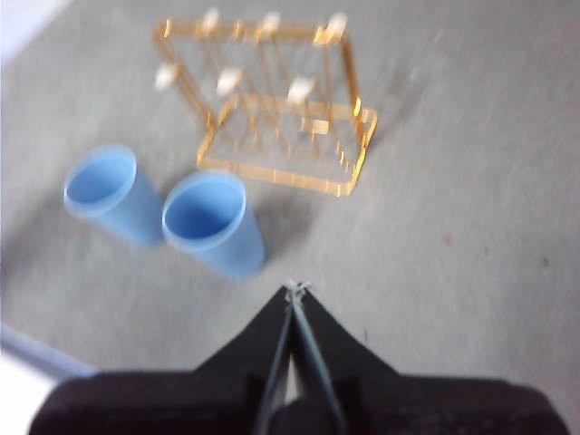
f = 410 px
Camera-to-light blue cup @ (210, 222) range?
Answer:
45.1 cm
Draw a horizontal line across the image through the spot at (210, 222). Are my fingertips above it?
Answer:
no
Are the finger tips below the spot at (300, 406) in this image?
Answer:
no
